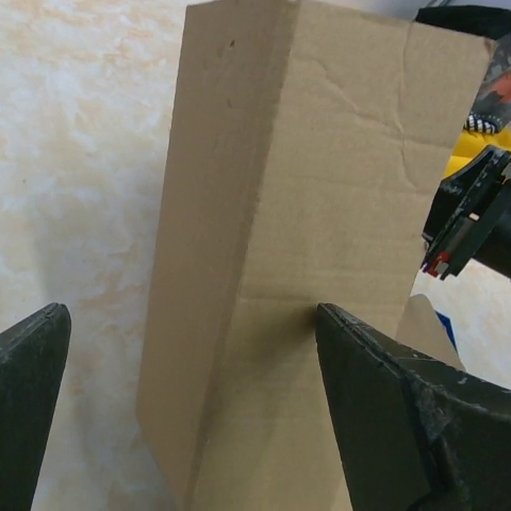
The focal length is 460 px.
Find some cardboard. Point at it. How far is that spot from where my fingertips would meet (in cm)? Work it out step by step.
Where the fingertips would meet: at (190, 315), depth: about 14.9 cm
Cardboard: at (325, 89), depth: about 12.5 cm
Forward = object depth - fingertip depth = 12.5 - 14.9 = -2.4 cm
Right of the fingertips: about 3.7 cm
Down from the fingertips: about -6.5 cm
Total distance = sqrt(forward^2 + right^2 + down^2) = sqrt((-2.4)^2 + 3.7^2 + (-6.5)^2) = 7.9 cm
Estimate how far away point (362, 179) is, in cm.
13.8
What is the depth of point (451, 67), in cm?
13.1
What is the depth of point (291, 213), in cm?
13.7
